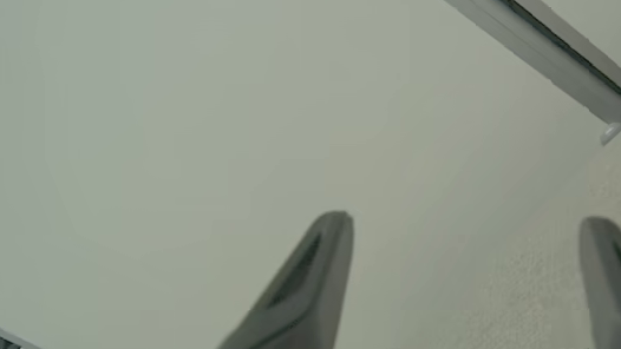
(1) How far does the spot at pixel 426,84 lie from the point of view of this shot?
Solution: 0.70 metres
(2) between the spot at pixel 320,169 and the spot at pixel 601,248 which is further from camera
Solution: The spot at pixel 320,169
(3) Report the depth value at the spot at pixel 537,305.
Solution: 0.33 metres
